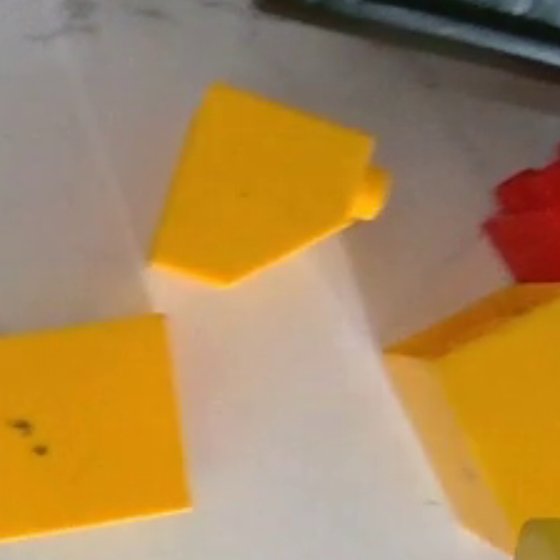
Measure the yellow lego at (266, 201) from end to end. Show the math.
Real size ≈ 2.8 cm
Opposite edges: (178, 170), (343, 228)
Size in pixels = √((343 − 178)² + (228 − 170)²) = 175 px
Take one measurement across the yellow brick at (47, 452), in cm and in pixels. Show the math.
Real size ≈ 3.1 cm
Opposite edges: (29, 332), (59, 530)
Size in pixels = √((59 − 29)² + (530 − 332)²) = 200 px
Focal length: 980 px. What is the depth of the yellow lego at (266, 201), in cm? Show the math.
Distance from the camera = focal length × real size ÷ size in pixels = 980 × 2.8 ÷ 175 = 15.7 cm
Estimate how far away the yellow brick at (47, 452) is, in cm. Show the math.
Distance from the camera = focal length × real size ÷ size in pixels = 980 × 3.1 ÷ 200 = 15.2 cm
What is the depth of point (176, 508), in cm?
15.5
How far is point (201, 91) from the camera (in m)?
0.19
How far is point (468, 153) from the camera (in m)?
0.20
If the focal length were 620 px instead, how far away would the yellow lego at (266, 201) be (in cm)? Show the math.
Distance from the camera = focal length × real size ÷ size in pixels = 620 × 2.8 ÷ 175 = 9.9 cm
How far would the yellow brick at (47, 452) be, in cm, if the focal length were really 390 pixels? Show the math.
Distance from the camera = focal length × real size ÷ size in pixels = 390 × 3.1 ÷ 200 = 6.0 cm
